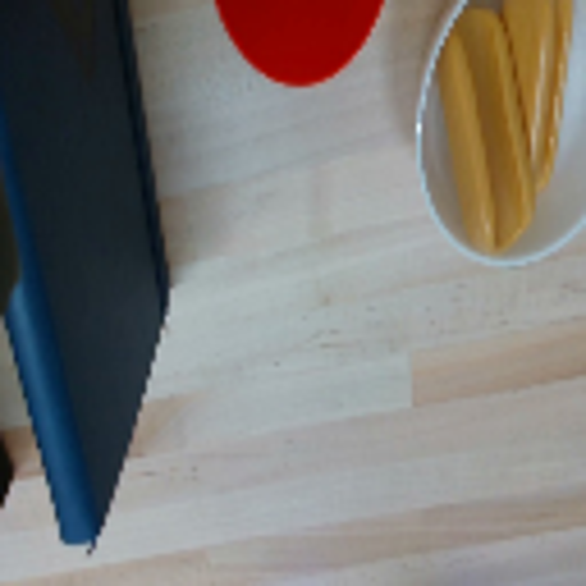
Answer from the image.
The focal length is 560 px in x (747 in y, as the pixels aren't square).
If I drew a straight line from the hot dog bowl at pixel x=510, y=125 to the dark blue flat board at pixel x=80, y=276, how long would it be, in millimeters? 225 millimeters.
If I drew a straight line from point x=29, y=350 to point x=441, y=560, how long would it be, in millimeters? 373 millimeters.
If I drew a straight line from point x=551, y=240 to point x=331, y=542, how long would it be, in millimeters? 243 millimeters.
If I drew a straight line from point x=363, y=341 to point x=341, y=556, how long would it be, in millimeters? 149 millimeters.
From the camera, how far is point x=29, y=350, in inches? 7.8 inches.
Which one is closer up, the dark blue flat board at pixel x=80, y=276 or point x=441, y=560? The dark blue flat board at pixel x=80, y=276.
